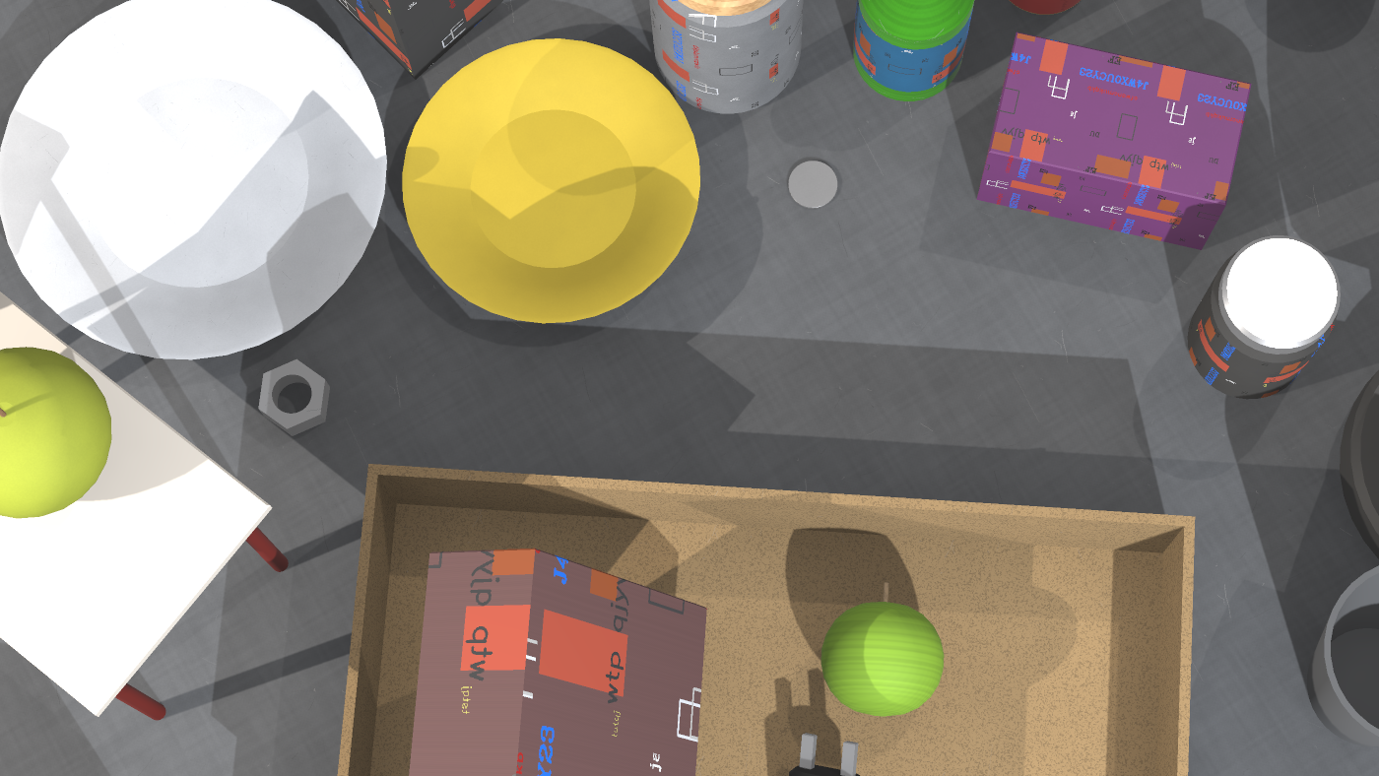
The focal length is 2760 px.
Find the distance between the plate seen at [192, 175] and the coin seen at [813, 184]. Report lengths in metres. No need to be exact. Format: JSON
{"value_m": 0.3}

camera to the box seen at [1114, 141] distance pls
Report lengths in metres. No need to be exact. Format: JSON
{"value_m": 1.4}

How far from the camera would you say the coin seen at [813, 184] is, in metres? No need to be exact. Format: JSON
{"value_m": 1.4}

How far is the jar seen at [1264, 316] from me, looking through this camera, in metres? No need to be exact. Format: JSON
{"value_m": 1.3}

